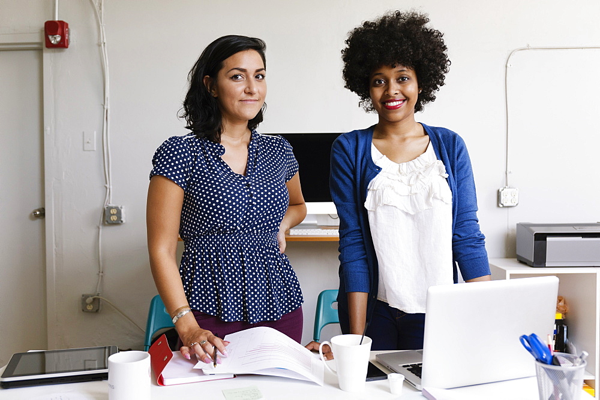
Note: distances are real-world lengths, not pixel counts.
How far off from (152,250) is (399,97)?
0.74 metres

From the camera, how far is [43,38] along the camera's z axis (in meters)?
2.89

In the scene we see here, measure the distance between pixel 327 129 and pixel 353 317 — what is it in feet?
5.67

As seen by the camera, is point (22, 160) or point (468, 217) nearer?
point (468, 217)

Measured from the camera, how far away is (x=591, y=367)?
8.24 ft

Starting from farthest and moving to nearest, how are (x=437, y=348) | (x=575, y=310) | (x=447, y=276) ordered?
1. (x=575, y=310)
2. (x=447, y=276)
3. (x=437, y=348)

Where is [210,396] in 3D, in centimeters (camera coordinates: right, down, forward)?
(-16, 36, 95)

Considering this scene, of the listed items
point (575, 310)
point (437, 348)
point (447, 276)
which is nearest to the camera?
point (437, 348)

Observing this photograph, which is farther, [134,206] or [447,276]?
[134,206]

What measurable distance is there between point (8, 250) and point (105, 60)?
1.26 m

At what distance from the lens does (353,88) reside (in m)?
1.49

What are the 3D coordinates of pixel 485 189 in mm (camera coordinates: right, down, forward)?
(1048, -59, 2908)

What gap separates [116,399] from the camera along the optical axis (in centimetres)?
88

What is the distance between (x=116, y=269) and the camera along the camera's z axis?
2947 mm

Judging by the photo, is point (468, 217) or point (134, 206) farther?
point (134, 206)

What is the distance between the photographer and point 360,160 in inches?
53.7

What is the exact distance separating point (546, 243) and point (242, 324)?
1.80 meters

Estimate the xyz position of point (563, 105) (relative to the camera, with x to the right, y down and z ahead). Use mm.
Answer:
(1472, -532, 2883)

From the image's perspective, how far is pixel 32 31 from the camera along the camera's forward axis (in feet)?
9.48

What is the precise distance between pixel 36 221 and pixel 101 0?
4.36 ft

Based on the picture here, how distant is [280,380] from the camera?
103 centimetres

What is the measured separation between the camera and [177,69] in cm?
290

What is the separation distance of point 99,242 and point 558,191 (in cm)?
261
